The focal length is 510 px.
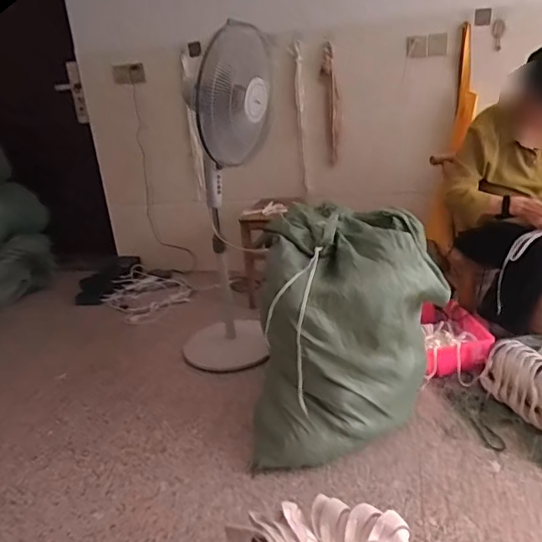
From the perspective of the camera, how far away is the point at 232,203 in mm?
2023

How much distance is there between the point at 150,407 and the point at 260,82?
108.2cm

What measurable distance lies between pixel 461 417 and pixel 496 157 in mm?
860

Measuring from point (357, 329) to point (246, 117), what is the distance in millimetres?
742

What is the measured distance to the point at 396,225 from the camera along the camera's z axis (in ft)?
4.58

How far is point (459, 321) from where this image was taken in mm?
1812

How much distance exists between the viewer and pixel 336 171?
236.5cm

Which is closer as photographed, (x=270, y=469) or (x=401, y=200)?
(x=270, y=469)

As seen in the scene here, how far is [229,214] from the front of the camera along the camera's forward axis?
2025 millimetres

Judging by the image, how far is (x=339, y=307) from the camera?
1.23m

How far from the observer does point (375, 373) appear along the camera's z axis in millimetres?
1287

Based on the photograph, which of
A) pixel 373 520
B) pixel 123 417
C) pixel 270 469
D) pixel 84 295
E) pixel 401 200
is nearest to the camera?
pixel 373 520

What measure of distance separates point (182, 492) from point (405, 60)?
1922mm

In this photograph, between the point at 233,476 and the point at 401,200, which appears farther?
the point at 401,200

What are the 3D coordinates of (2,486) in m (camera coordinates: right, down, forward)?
(-0.726, 0.581, 1.373)

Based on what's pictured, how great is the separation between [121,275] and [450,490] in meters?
1.61

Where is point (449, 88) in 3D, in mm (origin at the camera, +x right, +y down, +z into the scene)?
(795, -813, 2263)

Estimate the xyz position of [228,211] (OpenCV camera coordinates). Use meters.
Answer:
(-0.168, -0.237, 2.018)

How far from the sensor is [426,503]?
121.6 centimetres

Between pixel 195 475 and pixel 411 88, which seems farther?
pixel 411 88

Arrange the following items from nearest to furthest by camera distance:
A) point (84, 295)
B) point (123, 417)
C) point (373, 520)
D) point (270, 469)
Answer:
1. point (373, 520)
2. point (270, 469)
3. point (123, 417)
4. point (84, 295)

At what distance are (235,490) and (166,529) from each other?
0.639 ft

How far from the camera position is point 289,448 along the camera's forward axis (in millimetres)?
1313
